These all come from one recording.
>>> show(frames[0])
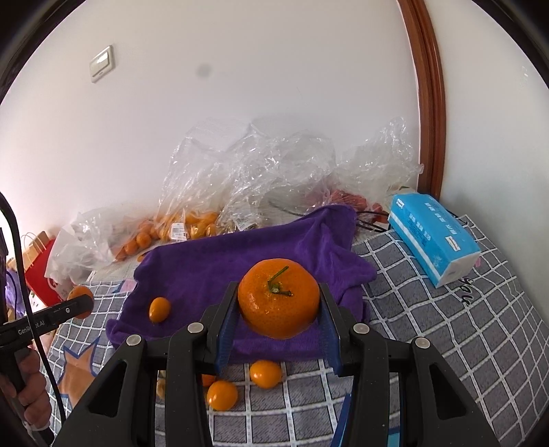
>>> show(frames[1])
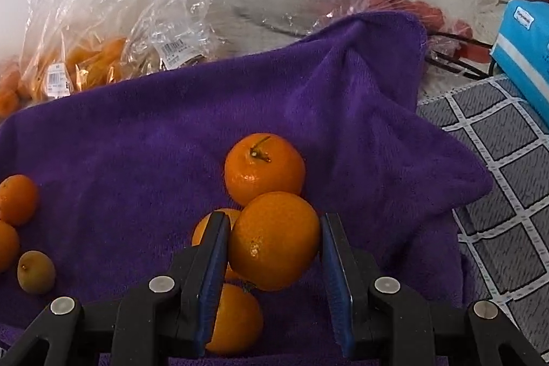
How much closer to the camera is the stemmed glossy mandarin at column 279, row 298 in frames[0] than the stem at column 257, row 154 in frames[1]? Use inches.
2.8 inches
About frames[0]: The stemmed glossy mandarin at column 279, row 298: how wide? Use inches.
roughly 1.6 inches
